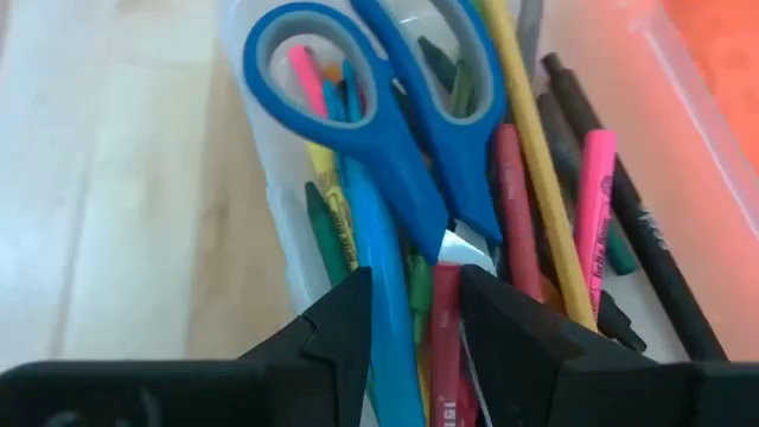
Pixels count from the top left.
> How big is the pink pen at (597, 171) along its longest side in millimetres?
47
